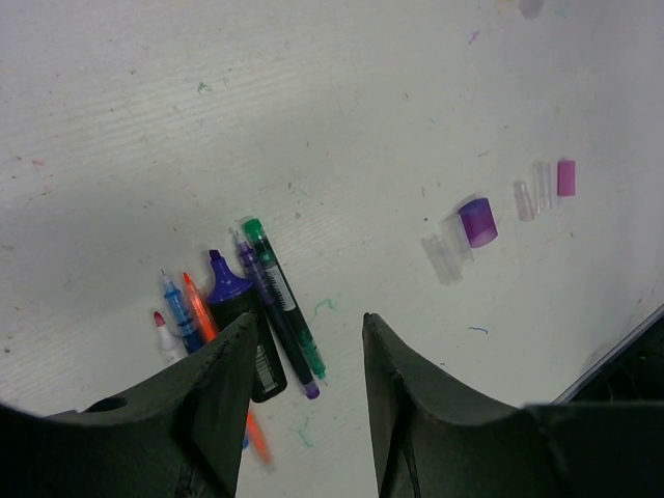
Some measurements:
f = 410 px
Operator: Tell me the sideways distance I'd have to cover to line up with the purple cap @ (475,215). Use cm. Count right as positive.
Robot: +11.1
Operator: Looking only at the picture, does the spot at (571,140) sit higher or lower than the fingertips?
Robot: higher
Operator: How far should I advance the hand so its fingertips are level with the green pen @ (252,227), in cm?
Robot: 8.4
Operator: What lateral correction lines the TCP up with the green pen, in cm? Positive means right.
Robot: -4.0
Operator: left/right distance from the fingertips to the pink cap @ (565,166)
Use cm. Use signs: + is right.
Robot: +20.8
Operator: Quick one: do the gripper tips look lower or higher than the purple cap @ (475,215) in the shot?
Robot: lower
